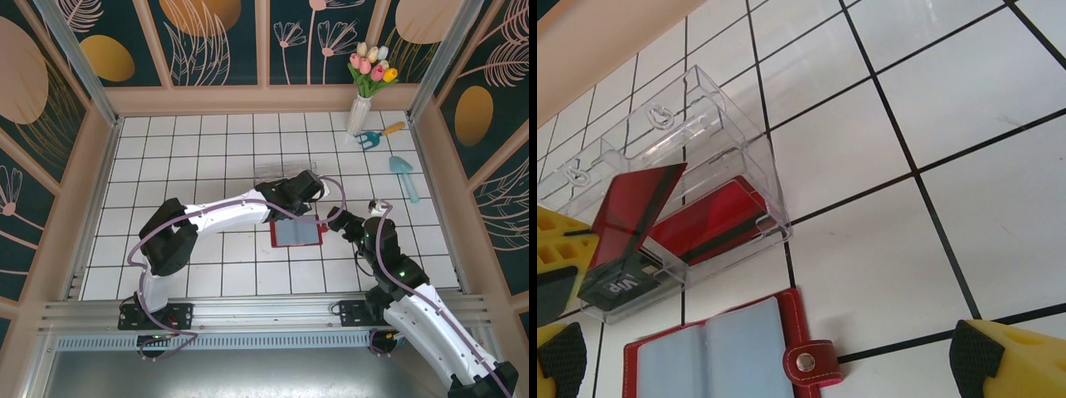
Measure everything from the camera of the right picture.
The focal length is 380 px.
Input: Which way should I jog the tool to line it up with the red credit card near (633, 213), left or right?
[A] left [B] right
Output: [A] left
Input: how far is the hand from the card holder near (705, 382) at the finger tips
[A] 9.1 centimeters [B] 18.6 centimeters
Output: [B] 18.6 centimeters
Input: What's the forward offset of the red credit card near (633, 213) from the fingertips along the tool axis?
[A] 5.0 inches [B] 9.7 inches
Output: [A] 5.0 inches
